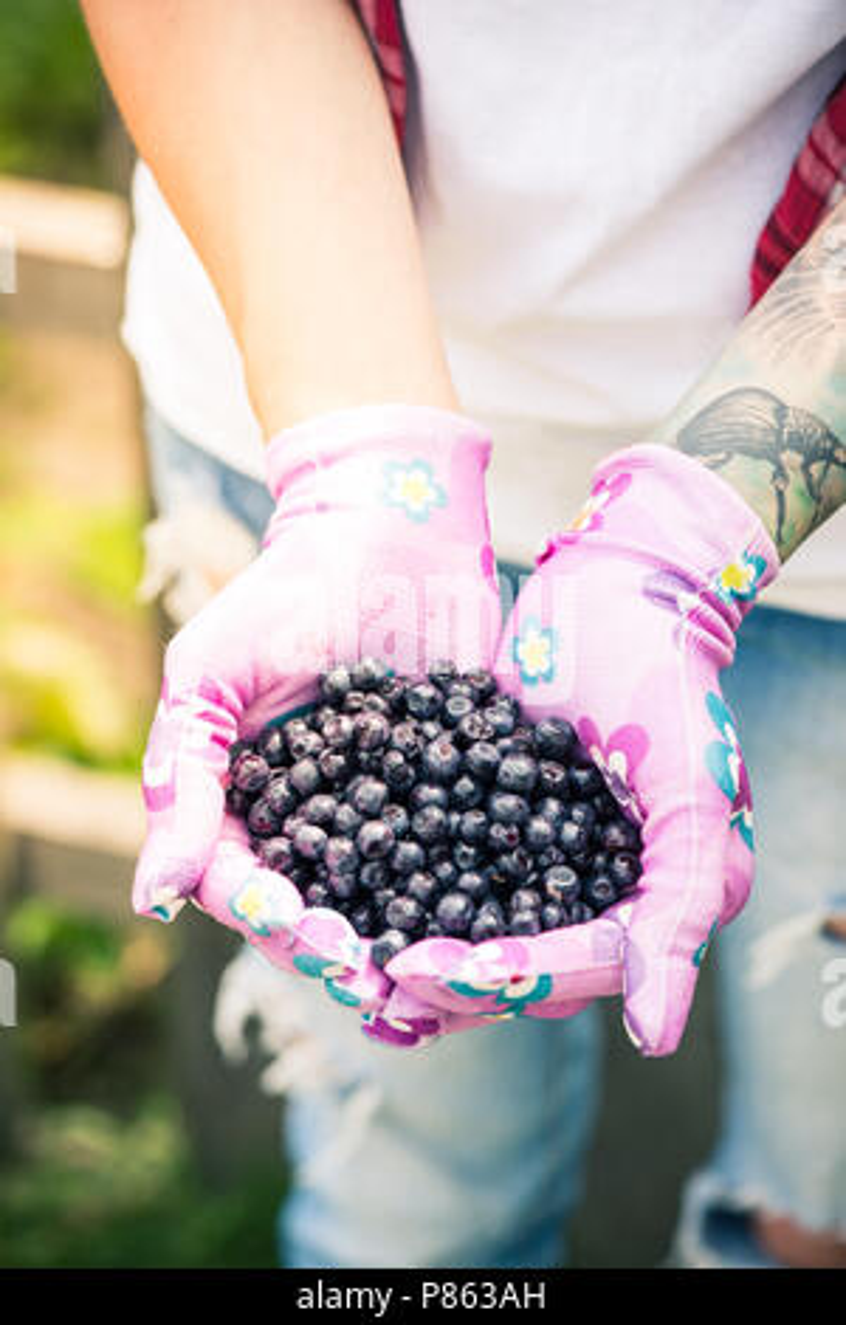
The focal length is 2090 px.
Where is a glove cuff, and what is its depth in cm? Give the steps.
Position in the image: (678, 522)
Endpoints: (593, 480), (776, 573)
Apparent size = √((776 − 593)² + (573 − 480)²) = 205 px
Physical size ≈ 6.4 cm
Depth = focal length × physical size ÷ apparent size = 2090 × 6.4 ÷ 205 = 65.2 cm
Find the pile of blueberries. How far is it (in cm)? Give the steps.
Position in the image: (432, 810)
Endpoints: (232, 762), (638, 858)
Apparent size = √((638 − 232)² + (858 − 762)²) = 417 px
Physical size ≈ 12.6 cm
Depth = focal length × physical size ÷ apparent size = 2090 × 12.6 ÷ 417 = 63.2 cm
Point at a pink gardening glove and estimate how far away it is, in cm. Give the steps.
Position in the image: (650, 711)
Endpoints: (638, 446), (661, 1050)
Apparent size = √((661 − 638)² + (1050 − 446)²) = 604 px
Physical size ≈ 18.6 cm
Depth = focal length × physical size ÷ apparent size = 2090 × 18.6 ÷ 604 = 64.4 cm
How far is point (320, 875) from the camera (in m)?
0.631
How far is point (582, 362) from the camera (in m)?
0.705
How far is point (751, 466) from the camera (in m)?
0.648
